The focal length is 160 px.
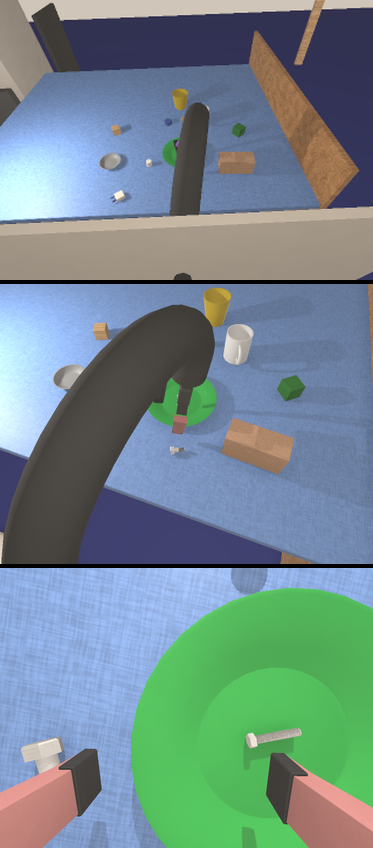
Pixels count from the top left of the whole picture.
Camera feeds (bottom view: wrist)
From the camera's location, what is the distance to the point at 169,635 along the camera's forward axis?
4.47 inches

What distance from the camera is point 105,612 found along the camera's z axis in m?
0.111

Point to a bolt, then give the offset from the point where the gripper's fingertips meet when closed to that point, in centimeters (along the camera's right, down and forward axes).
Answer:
[271, 737], offset (6.0, -1.6, 2.0)

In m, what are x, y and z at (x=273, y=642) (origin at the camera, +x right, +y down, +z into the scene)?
(0.058, -0.043, 0.105)

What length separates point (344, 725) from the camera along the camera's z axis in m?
0.117

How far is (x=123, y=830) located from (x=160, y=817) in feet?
0.148

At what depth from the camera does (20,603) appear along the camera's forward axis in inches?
4.31

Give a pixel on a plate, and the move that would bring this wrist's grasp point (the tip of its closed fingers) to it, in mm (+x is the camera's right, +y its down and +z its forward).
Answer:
(258,692), offset (54, -47, 25)

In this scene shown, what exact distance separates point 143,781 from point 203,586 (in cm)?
13.7

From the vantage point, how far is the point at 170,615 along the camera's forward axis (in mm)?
112

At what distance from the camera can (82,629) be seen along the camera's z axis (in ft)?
0.367

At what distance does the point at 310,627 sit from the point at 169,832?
0.525 ft

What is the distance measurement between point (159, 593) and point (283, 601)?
0.080 meters

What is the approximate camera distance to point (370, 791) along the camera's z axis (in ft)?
0.374

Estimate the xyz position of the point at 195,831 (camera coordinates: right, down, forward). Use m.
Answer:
(0.006, 0.085, 0.110)

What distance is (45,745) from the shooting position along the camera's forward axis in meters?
0.101
